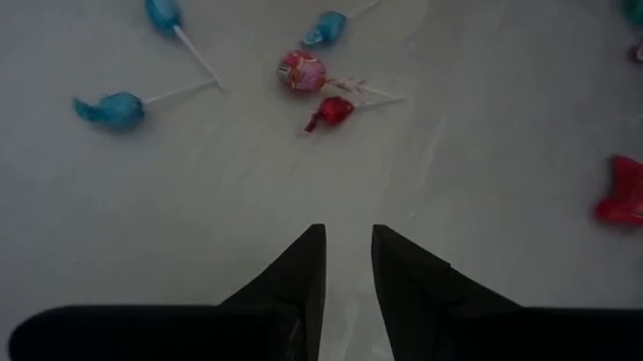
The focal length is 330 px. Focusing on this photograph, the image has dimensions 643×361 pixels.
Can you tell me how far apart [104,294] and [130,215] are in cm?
4.5

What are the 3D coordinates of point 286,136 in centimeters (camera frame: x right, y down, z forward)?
(-2.4, -3.1, 23.0)

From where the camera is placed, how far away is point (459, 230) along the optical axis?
0.774ft

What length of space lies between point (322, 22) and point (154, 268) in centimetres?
20.4

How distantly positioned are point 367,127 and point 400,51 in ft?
0.26

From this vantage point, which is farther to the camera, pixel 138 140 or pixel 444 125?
pixel 444 125

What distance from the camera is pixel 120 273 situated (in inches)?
7.32

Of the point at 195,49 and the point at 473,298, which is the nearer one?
the point at 473,298

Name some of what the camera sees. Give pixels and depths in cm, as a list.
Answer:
- lollipops (311, 73): 22.5 cm

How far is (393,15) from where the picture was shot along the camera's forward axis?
0.924 ft

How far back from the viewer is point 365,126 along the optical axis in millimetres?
245

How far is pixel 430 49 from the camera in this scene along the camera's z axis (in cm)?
27.9

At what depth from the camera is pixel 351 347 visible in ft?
0.65

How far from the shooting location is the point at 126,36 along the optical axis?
22.8cm

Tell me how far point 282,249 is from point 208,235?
0.150ft

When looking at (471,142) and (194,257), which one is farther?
(471,142)

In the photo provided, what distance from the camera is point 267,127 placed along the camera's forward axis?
0.751ft

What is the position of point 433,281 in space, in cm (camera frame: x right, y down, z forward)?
(2.3, 2.1, 6.7)
